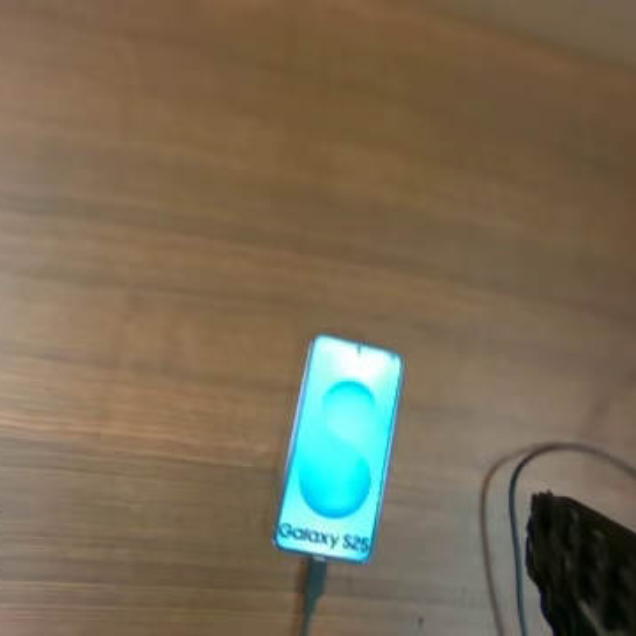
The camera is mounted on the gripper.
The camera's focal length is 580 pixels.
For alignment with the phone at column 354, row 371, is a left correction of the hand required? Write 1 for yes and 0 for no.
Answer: 0
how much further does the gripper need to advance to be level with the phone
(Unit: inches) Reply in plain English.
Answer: For the fingertips to be even with the phone, the arm must advance 11.0 inches.
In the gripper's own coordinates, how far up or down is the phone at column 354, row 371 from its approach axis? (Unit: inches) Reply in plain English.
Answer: In the gripper frame, the vertical correction needed to align with the phone at column 354, row 371 is 5.5 inches down.
